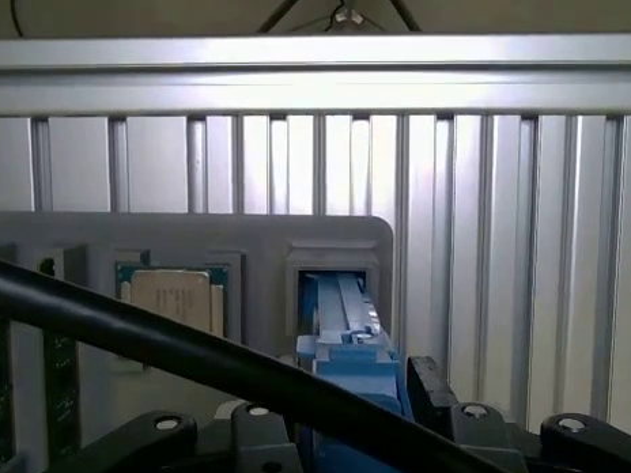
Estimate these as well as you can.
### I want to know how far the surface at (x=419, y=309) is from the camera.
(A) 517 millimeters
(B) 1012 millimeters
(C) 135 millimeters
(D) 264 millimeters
(D)

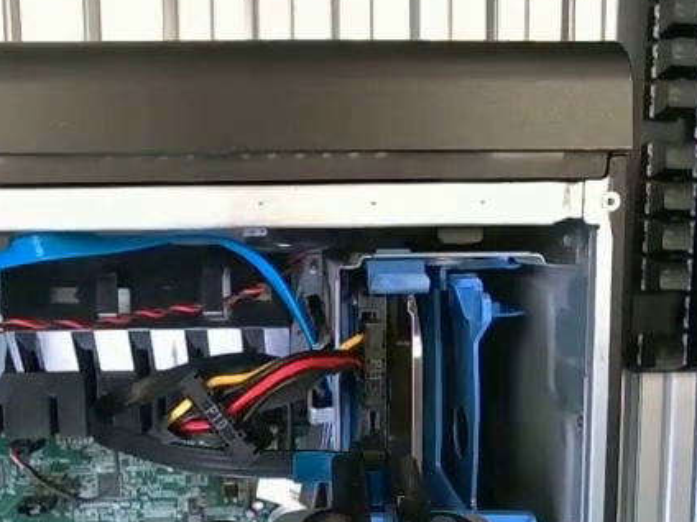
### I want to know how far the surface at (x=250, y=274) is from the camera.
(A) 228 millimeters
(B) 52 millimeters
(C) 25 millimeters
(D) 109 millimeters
(A)

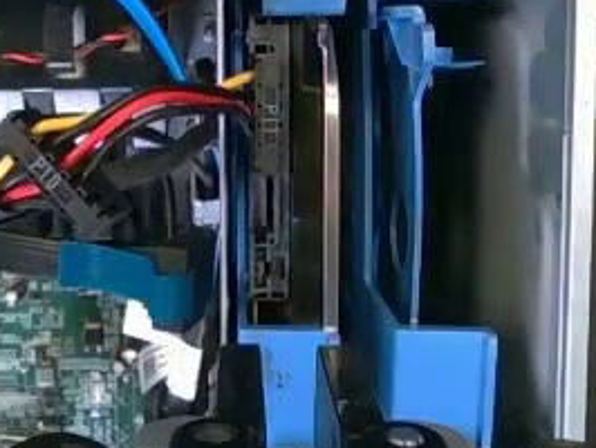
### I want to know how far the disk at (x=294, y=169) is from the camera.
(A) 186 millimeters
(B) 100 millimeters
(A)

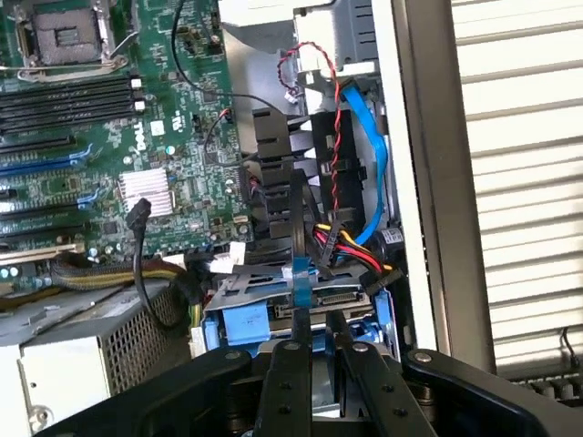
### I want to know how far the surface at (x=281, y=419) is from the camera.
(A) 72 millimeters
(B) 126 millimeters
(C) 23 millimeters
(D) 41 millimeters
(A)

